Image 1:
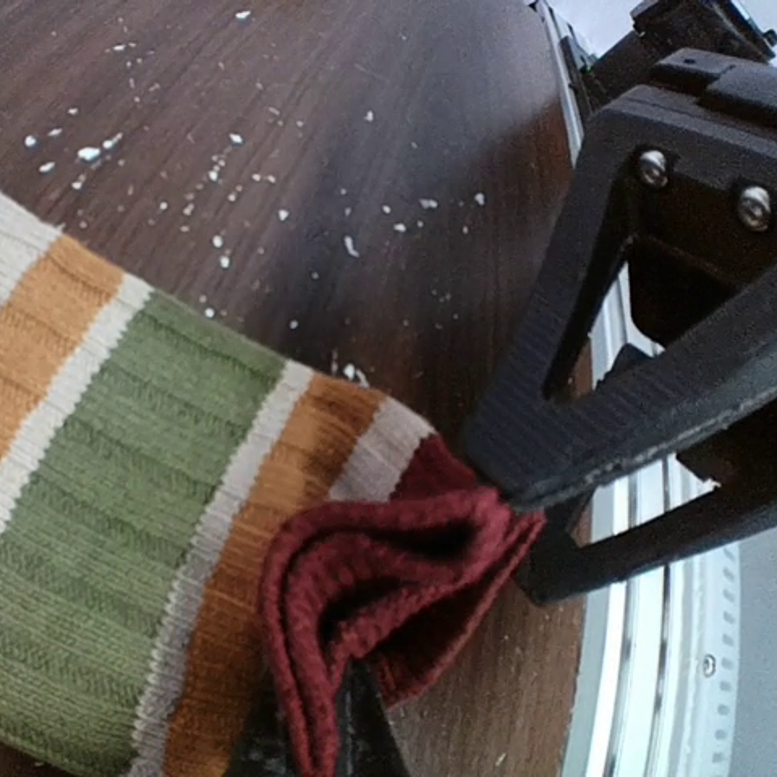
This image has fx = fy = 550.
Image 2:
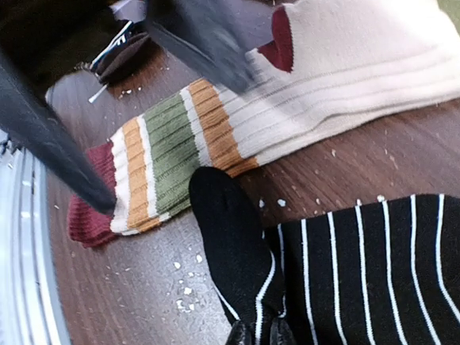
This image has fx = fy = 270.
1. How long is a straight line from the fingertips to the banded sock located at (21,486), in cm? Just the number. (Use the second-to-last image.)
6.4
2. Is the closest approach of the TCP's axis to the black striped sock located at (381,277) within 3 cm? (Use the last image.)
No.
